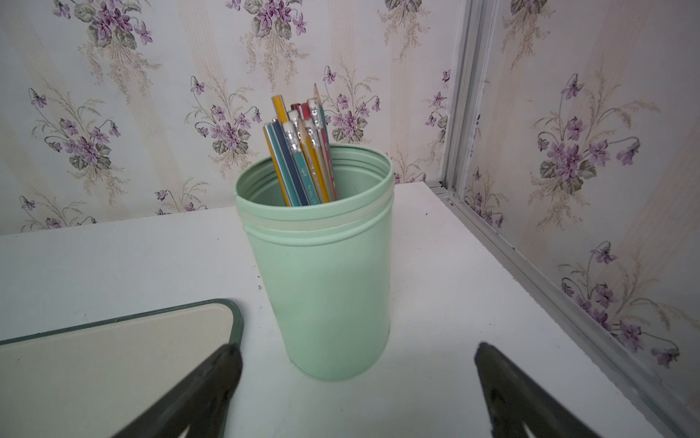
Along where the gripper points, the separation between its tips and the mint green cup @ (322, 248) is 0.05 metres.
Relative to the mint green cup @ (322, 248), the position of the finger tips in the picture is lower.
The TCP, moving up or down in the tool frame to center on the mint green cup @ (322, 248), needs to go 0.01 metres up.
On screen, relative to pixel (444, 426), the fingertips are higher.
